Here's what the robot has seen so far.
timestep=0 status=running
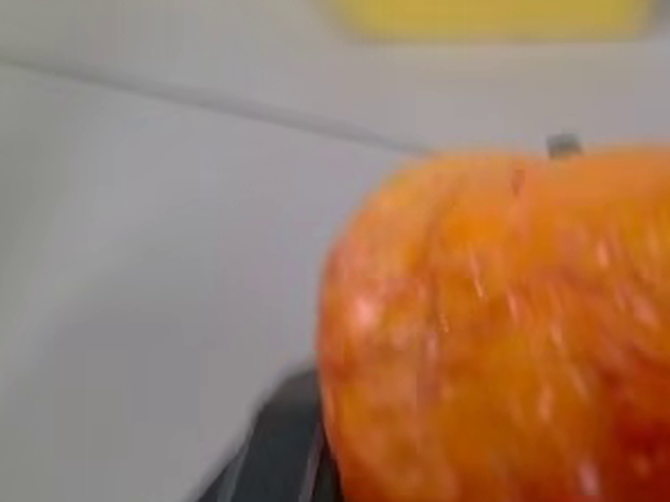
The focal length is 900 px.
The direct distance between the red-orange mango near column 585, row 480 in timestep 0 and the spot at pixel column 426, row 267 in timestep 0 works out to 0.8 inches.
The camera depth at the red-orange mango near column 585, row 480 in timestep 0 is 2.2 inches.
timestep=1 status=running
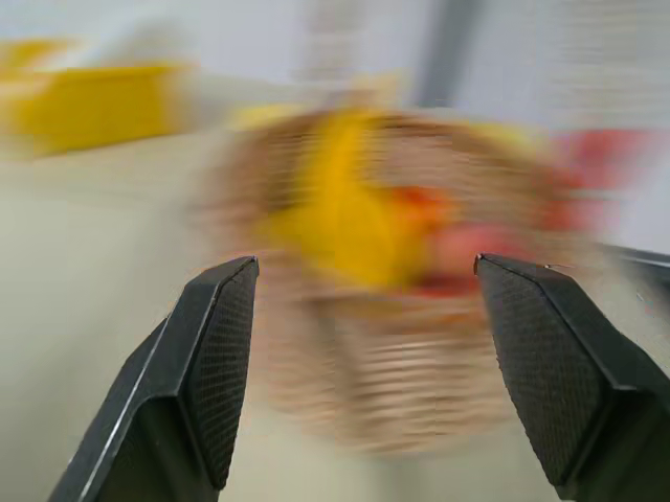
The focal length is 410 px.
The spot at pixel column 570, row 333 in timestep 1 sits 2.5 inches from the camera.
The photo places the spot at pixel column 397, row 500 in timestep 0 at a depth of 2.4 inches.
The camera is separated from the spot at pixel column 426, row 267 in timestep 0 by 2.6 inches.
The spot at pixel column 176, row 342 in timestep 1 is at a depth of 2.5 inches.
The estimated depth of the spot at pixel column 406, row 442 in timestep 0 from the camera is 2.4 inches.
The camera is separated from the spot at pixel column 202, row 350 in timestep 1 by 2.5 inches.
